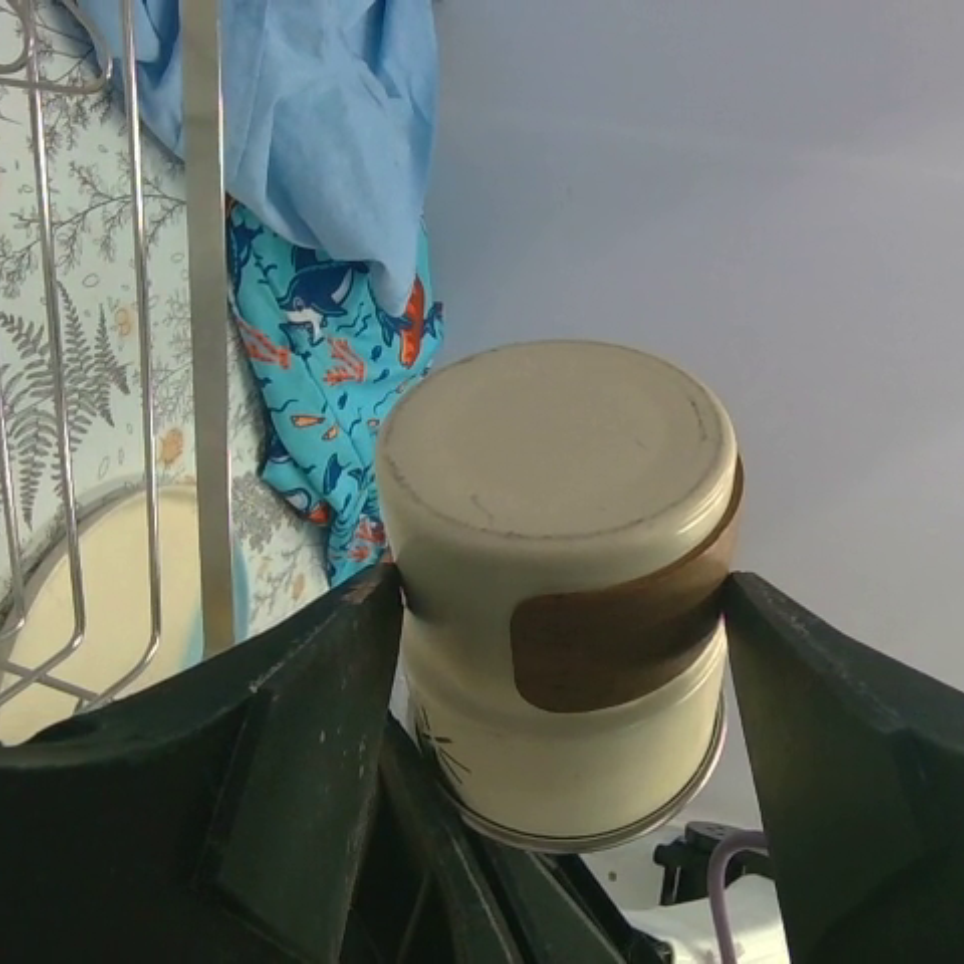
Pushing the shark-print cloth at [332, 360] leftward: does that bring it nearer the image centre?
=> No
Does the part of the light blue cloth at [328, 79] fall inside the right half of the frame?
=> No
